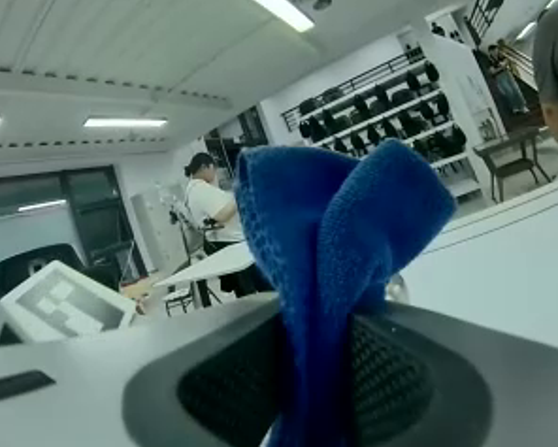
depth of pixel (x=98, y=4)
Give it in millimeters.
approximately 1651 mm
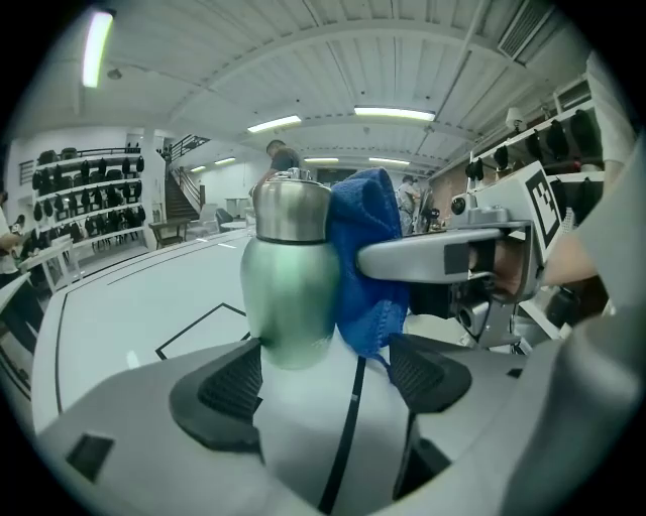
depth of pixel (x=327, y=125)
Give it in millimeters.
approximately 2480 mm
